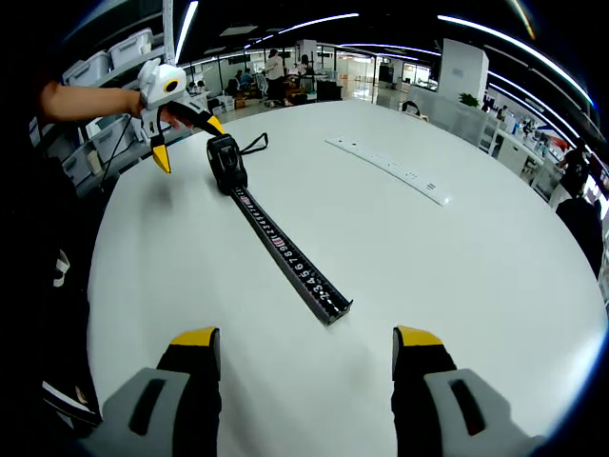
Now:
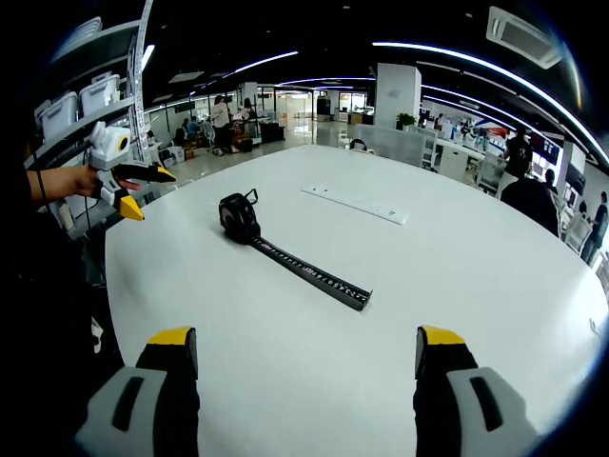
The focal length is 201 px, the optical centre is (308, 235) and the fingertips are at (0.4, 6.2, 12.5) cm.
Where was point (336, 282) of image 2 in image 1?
[307, 269]
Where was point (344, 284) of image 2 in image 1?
[318, 275]
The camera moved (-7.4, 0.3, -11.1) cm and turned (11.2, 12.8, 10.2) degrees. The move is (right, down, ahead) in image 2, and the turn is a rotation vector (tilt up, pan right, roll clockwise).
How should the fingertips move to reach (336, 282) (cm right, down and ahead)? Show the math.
Match in image 1: (307, 269)
Lens distortion: small
Corrected for the turn = (307, 269) rotated by (-11.2, -12.8, -10.2) degrees = (270, 316)
Shift in x = 270 - 336 = -66 px
Pixels from centre = 270 - 308 = -38 px
Depth = (focal length * move right - pixels from centre * move ahead) / shift = (201 * (-7.4) - (-38) * (-11.1)) / (-66) = (-1487.4 - 421.8) / (-66) = -1909.2 / (-66) = 28.9 cm
Right of the camera ≈ 4.1 cm
Down from the camera ≈ 6.9 cm
Offset = (right, down, depth) - fingertips = (4.1, 6.9, 28.9) - (0.4, 6.2, 12.5) = (3.7, 0.7, 16.4) cm
Would closing now pinch that exact spot? no
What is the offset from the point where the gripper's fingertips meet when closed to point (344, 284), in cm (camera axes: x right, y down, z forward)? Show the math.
Match in image 1: (318, 275)
Lens distortion: small
Corrected for the turn = (318, 275) rotated by (-11.2, -12.8, -10.2) degrees = (283, 320)
Shift in x = 283 - 344 = -61 px
Pixels from centre = 283 - 308 = -25 px
Depth = (focal length * move right - pixels from centre * move ahead) / shift = (201 * (-7.4) - (-25) * (-11.1)) / (-61) = (-1487.4 - 277.5) / (-61) = -1764.9 / (-61) = 28.9 cm
Right of the camera ≈ 5.5 cm
Down from the camera ≈ 7.3 cm
Offset = (right, down, depth) - fingertips = (5.5, 7.3, 28.9) - (0.4, 6.2, 12.5) = (5.1, 1.1, 16.4) cm
Would closing now pinch that exact spot? no
